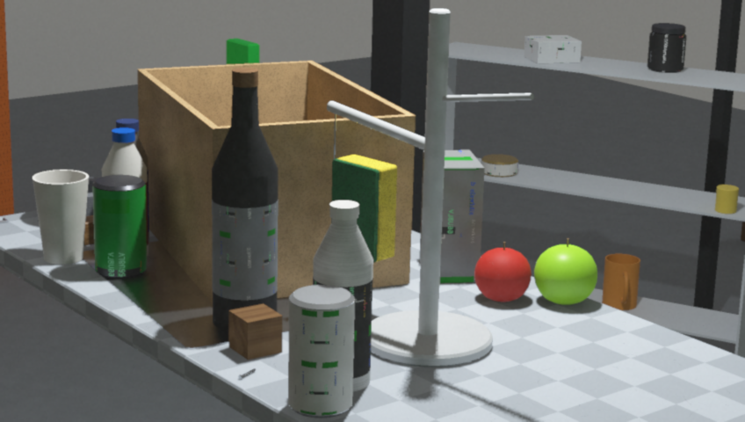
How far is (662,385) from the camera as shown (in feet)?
5.226

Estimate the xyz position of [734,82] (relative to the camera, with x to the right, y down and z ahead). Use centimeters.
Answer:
(76.0, -27.0, 309.1)

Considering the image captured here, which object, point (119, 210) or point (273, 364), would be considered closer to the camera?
point (273, 364)

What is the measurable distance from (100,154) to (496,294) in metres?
4.072

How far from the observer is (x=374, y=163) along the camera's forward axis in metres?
1.731

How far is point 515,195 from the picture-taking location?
5269mm

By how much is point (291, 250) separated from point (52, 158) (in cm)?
396.1

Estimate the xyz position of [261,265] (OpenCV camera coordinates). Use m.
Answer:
(-0.128, 0.062, 1.692)

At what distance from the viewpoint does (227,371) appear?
1.600 metres

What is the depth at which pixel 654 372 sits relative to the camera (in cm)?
162.8

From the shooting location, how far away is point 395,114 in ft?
6.113

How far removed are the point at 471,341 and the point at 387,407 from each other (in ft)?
0.601

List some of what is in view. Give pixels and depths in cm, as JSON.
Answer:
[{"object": "sponge", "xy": [372, 199], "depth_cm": 171.2}, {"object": "box", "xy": [460, 216], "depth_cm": 187.5}]

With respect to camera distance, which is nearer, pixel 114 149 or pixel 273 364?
pixel 273 364

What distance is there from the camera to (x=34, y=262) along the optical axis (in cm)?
193.8

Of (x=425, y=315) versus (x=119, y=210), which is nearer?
(x=425, y=315)

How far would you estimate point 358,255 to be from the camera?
152.1 cm

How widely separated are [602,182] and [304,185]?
1656 mm
